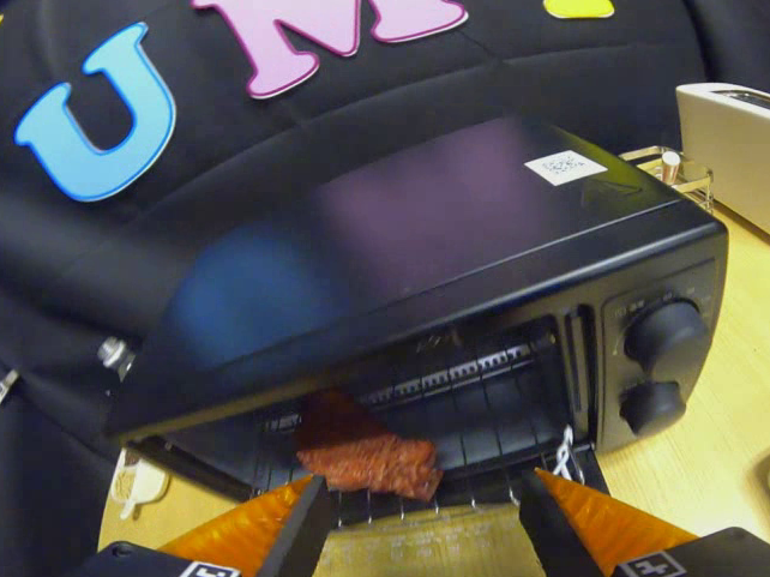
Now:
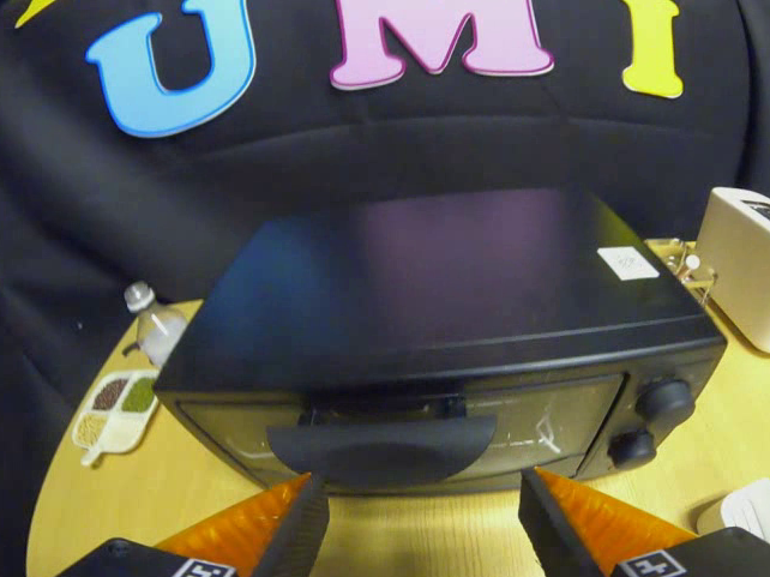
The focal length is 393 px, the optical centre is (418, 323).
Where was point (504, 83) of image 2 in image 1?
[424, 44]
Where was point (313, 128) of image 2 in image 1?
[253, 144]
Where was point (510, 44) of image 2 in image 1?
[414, 6]
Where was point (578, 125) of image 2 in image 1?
[523, 64]
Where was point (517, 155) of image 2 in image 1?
[470, 112]
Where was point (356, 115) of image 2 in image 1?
[289, 119]
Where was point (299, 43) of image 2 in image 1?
[207, 69]
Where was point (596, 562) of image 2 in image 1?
on the gripper
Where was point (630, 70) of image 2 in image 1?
out of view
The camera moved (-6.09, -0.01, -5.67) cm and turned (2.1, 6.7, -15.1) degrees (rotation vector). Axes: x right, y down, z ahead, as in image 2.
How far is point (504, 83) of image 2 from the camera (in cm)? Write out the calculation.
Same point in image 1: (424, 44)
Lens distortion: too large to triangulate
Depth by eye ≈ 53.9 cm
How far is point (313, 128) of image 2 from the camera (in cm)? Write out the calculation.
Same point in image 1: (253, 144)
Lens distortion: too large to triangulate
Depth by eye ≈ 57.2 cm
